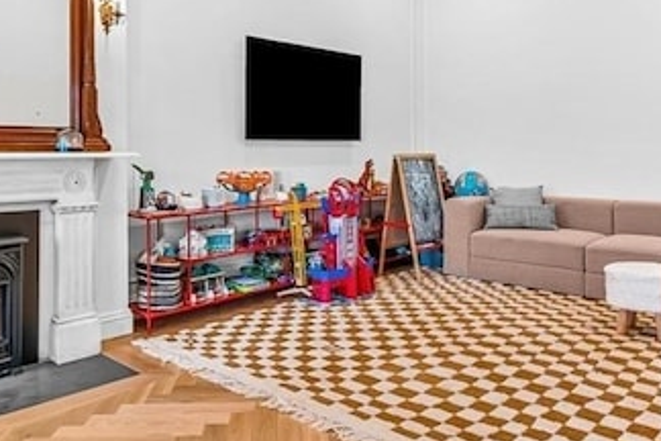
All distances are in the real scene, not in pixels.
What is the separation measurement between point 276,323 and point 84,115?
1.75 meters

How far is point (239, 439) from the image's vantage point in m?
2.52

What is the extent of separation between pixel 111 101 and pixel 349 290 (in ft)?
7.23

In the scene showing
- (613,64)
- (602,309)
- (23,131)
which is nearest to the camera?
(23,131)

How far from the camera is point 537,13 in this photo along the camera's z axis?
5.63 m

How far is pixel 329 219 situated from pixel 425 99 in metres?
2.30

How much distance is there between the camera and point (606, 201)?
5279mm

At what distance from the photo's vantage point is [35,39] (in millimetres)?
3115

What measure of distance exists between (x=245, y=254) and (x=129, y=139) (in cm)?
121

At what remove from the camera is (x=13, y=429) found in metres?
2.56

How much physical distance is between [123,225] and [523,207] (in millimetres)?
3316

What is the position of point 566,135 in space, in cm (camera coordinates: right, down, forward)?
(210, -78, 560)

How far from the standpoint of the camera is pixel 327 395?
2943mm

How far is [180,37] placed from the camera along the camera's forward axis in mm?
4227

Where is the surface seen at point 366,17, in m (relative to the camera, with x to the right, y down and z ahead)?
(0.34, -1.98, 5.80)

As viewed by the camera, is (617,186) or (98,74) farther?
(617,186)

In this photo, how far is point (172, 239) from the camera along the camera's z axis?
424 cm

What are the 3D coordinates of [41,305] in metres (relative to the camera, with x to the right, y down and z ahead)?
(-1.56, 0.45, 3.31)

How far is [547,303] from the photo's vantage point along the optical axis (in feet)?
15.1

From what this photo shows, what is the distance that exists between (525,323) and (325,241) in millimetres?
1527

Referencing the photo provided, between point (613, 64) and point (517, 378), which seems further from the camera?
point (613, 64)

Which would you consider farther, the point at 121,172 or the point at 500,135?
the point at 500,135

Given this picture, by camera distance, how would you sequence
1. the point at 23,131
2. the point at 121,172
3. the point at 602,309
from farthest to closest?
1. the point at 602,309
2. the point at 121,172
3. the point at 23,131
